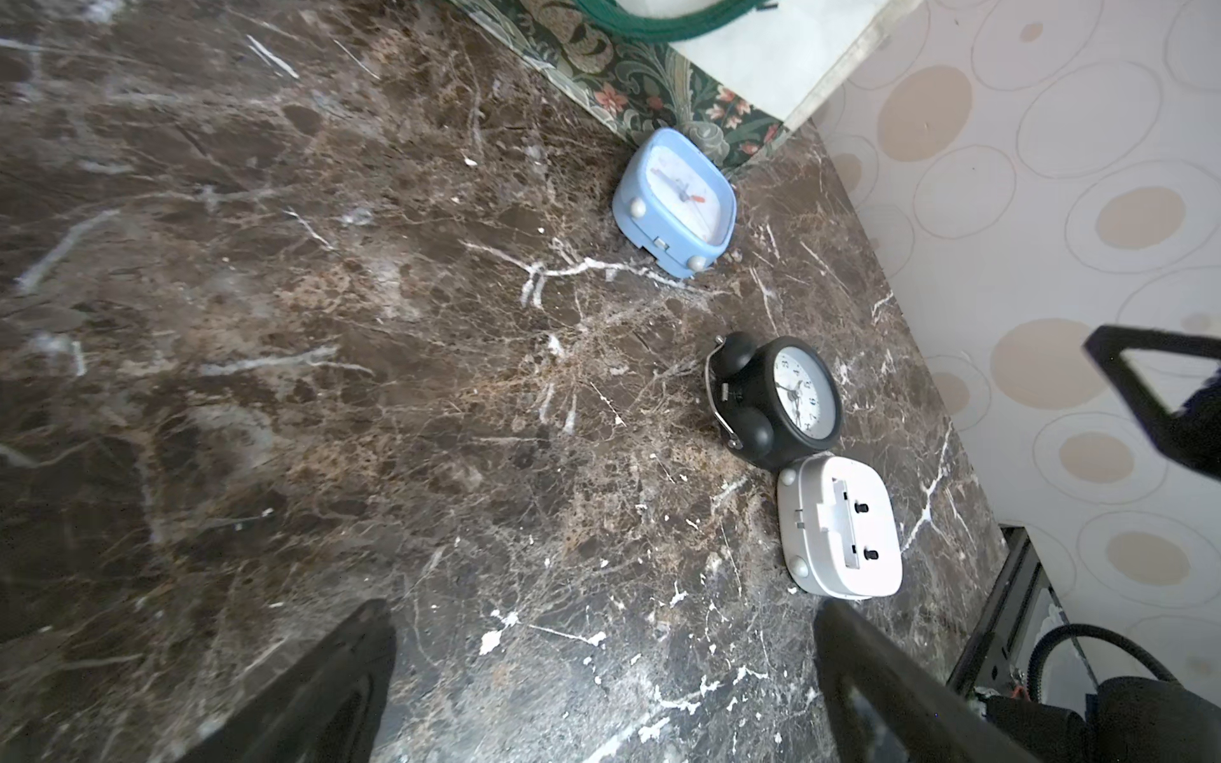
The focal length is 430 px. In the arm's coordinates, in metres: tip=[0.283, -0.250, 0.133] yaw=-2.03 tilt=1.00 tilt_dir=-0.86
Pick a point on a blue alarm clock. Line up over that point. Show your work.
Blue alarm clock: pixel (676, 205)
Where the gripper would land: (462, 604)
Gap right in the picture: about 0.108 m
Gap up in the picture: about 0.241 m
Picture right, in the arm's axes = (cos(yaw), sin(yaw)) = (cos(-2.03), sin(-2.03)) = (-0.443, -0.896)
Picture up, in the arm's axes = (-sin(yaw), cos(yaw)) = (0.896, -0.443)
Move = gap right * picture right + gap up * picture up = 0.108 * (-0.443, -0.896) + 0.241 * (0.896, -0.443) = (0.168, -0.204) m
Target = tip + move = (0.283, -0.250) + (0.168, -0.204) = (0.451, -0.454) m
Distance to move = sqrt(0.168^2 + (-0.204)^2) = 0.264 m
Lined up already (within 0.02 m)? 0.264 >= 0.02, so no
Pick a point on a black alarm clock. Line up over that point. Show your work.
Black alarm clock: pixel (773, 395)
Where the gripper would land: (462, 604)
Gap right in the picture: about 0.176 m
Gap up in the picture: about 0.115 m
Picture right, in the arm's axes = (cos(yaw), sin(yaw)) = (cos(-2.03), sin(-2.03)) = (-0.443, -0.896)
Picture up, in the arm's axes = (-sin(yaw), cos(yaw)) = (0.896, -0.443)
Move = gap right * picture right + gap up * picture up = 0.176 * (-0.443, -0.896) + 0.115 * (0.896, -0.443) = (0.025, -0.209) m
Target = tip + move = (0.283, -0.250) + (0.025, -0.209) = (0.308, -0.459) m
Distance to move = sqrt(0.025^2 + (-0.209)^2) = 0.210 m
Lined up already (within 0.02 m)? 0.210 >= 0.02, so no
